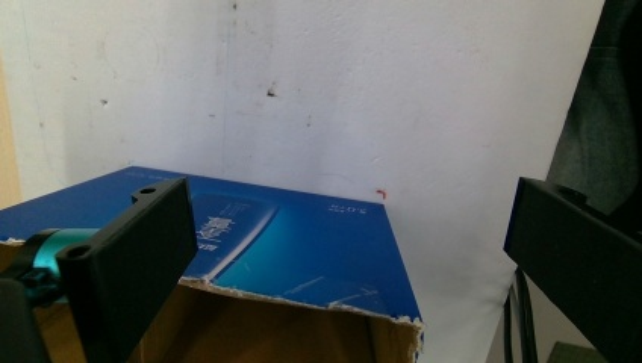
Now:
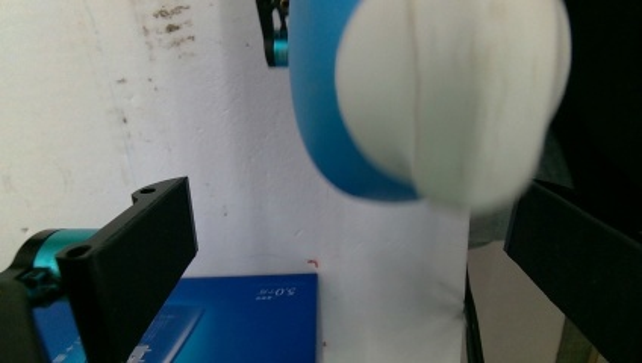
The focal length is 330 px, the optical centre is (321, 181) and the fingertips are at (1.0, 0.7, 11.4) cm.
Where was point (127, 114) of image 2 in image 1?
[239, 1]
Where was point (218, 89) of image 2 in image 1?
out of view
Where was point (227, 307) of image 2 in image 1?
[303, 211]
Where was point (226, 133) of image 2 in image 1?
[331, 40]
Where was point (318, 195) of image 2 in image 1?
[404, 124]
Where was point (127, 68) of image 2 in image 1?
out of view
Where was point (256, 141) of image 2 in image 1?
[359, 55]
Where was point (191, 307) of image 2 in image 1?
[266, 203]
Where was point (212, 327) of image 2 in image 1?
[287, 225]
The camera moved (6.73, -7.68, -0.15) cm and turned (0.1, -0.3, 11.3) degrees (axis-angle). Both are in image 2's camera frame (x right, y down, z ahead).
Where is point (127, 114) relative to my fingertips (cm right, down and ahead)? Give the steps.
Same point in image 1: (239, 1)
Lens distortion: small
Corrected for the turn = (239, 1) rotated by (-0.1, 0.3, -11.3) degrees = (207, 21)
Disparity in y = 21 - 114 = -93 px
Pixels from centre = 21 - 181 = -160 px
Depth = (focal length * move down - pixels from centre * move ahead) / disparity = (330 * (-7.68) - (-160) * (-0.15)) / (-93) = (-2534.4 - 24) / (-93) = -2558.4 / (-93) = 27.5 cm
Right of the camera: about -16.3 cm
Down from the camera: about -5.7 cm
Offset = (right, down, depth) - fingertips = (-16.3, -5.7, 27.5) - (1.0, 0.7, 11.4) = (-17.3, -6.4, 16.1) cm
Between the fingers? no
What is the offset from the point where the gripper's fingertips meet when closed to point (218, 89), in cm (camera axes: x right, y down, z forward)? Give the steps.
Same point in image 1: out of view, so can't triangulate
Estimated depth: about 26.7 cm
Right of the camera = (x - centre x) * depth / focal length = (218 - 321) * 26.7 / 330 = -8.3 cm
Down from the camera = (y - centre y) * depth / focal length = (89 - 181) * 26.7 / 330 = -7.4 cm
Offset = (right, down, depth) - fingertips = (-8.3, -7.4, 26.7) - (1.0, 0.7, 11.4) = (-9.3, -8.1, 15.3) cm
Between the fingers? no
